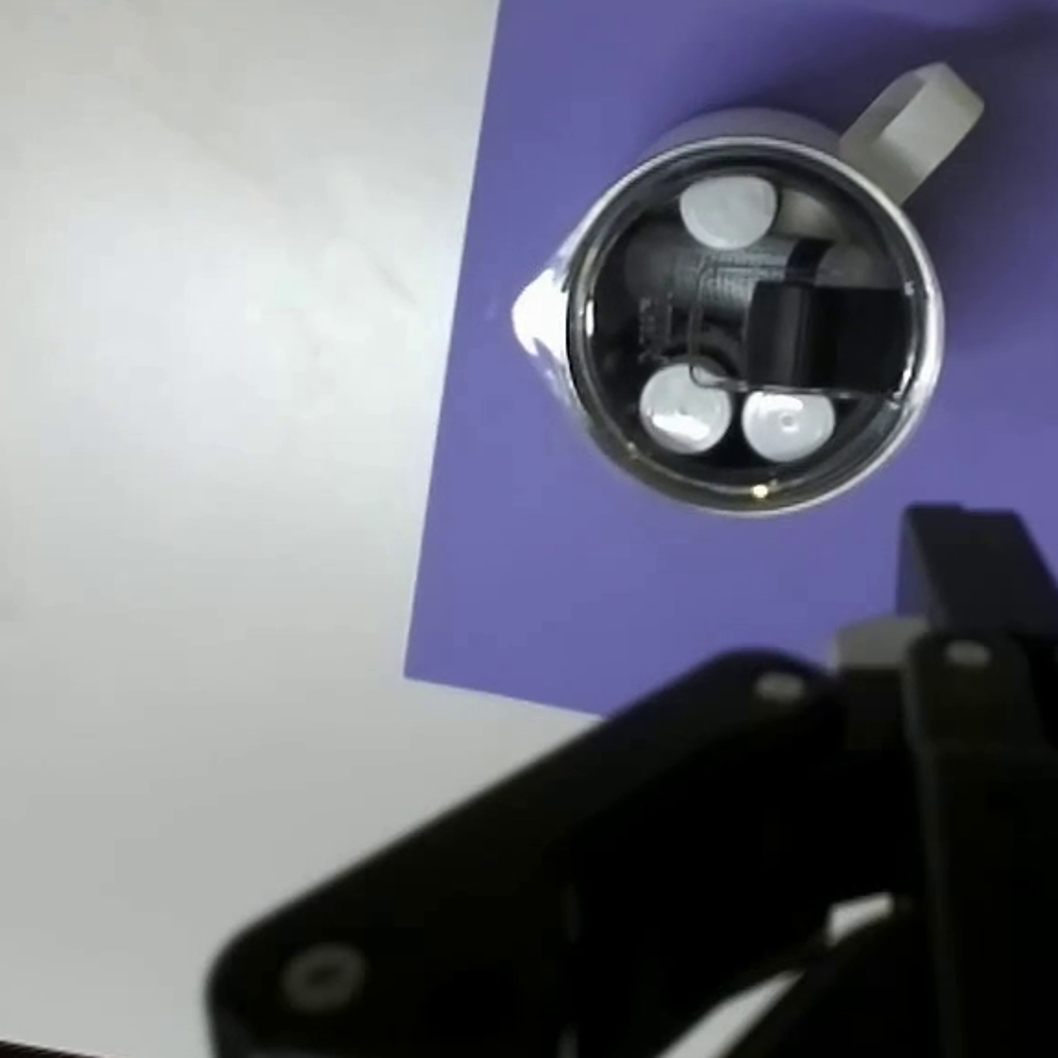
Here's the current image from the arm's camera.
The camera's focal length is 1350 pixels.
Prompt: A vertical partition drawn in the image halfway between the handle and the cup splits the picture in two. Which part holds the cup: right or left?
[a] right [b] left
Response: [b]

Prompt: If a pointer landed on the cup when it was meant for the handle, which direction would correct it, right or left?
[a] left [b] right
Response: [b]

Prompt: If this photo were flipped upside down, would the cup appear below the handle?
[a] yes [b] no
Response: [b]

